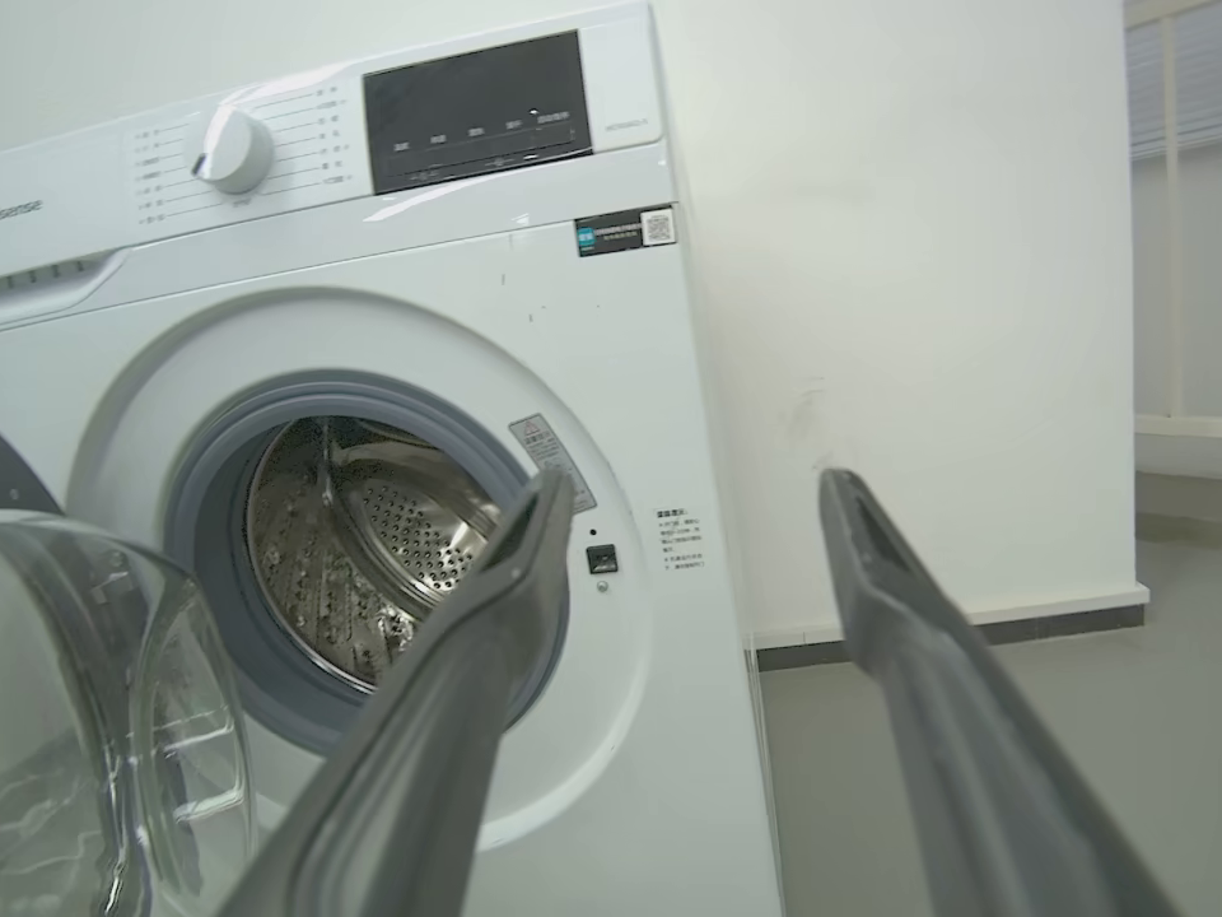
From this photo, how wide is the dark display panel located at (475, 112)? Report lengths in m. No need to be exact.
0.08 metres
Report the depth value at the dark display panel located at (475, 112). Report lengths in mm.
410 millimetres
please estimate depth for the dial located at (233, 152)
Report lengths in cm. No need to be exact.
41 centimetres
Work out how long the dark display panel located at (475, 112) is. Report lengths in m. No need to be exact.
0.15 metres
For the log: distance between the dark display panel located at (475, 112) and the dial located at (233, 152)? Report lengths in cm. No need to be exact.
17 centimetres
